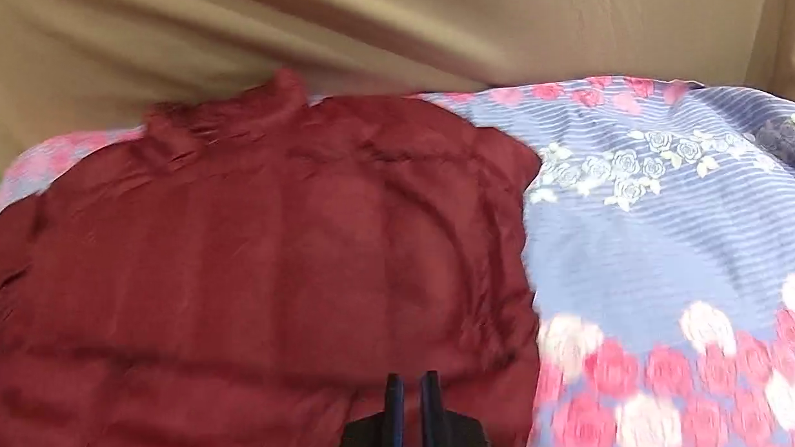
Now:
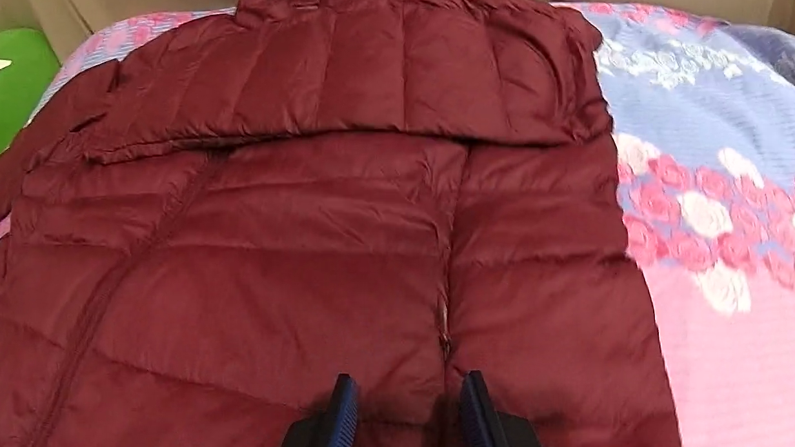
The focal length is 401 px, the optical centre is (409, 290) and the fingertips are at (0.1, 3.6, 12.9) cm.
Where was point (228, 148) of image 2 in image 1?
[124, 361]
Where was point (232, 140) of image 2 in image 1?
[125, 355]
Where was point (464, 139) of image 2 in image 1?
[346, 386]
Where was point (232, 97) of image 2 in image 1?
[118, 301]
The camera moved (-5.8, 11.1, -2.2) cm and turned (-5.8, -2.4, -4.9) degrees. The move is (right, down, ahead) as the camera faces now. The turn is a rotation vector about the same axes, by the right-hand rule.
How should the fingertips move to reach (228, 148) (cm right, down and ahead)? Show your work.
Match in image 1: (124, 361)
Lens distortion: too large to triangulate
Depth: about 25.2 cm
Right of the camera: about -12.9 cm
Down from the camera: about -10.2 cm
Offset = (right, down, depth) - fingertips = (-12.9, -10.2, 25.2) - (0.1, 3.6, 12.9) = (-13.0, -13.8, 12.3) cm
Is that point where the fingertips would close? no
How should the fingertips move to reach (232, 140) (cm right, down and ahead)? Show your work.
Match in image 1: (125, 355)
Lens distortion: too large to triangulate
Depth: about 24.5 cm
Right of the camera: about -12.3 cm
Down from the camera: about -10.4 cm
Offset = (right, down, depth) - fingertips = (-12.3, -10.4, 24.5) - (0.1, 3.6, 12.9) = (-12.4, -14.0, 11.6) cm
Is that point where the fingertips would close? no
